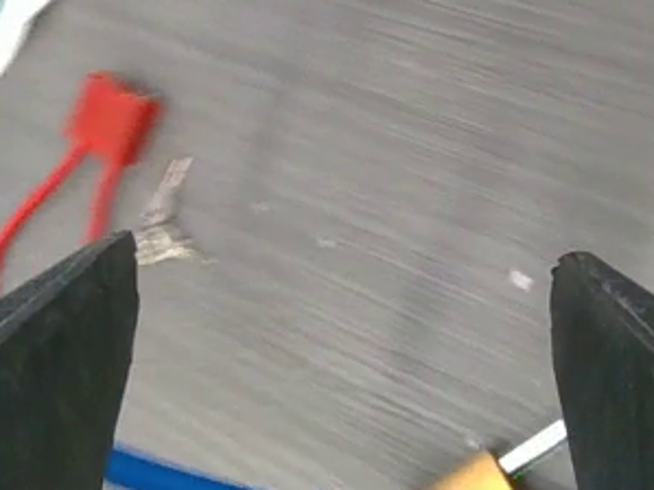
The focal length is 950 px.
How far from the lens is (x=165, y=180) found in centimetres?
41.8

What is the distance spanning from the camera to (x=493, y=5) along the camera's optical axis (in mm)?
353

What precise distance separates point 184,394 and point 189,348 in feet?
0.064

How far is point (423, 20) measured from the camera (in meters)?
0.366

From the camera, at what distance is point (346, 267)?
378mm

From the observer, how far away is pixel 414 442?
0.364 meters

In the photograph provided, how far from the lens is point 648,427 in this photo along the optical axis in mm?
99

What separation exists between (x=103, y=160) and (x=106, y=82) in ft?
0.133

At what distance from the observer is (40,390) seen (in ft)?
0.357

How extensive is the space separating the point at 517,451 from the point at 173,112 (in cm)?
20.3

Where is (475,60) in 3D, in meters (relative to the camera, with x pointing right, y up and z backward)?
(0.057, 0.071, -0.356)

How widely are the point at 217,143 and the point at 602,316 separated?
30.6cm

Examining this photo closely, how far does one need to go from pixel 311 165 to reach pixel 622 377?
0.935 feet

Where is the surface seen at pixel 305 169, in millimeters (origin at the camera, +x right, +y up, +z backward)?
(-9, 31, -388)

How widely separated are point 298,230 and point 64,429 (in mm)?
273

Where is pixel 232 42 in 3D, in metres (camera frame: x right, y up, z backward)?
(-0.040, 0.088, -0.405)

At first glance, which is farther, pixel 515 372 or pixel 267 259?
pixel 267 259

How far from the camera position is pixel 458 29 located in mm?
359

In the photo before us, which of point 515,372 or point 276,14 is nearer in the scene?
point 515,372

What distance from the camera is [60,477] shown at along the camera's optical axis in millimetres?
117
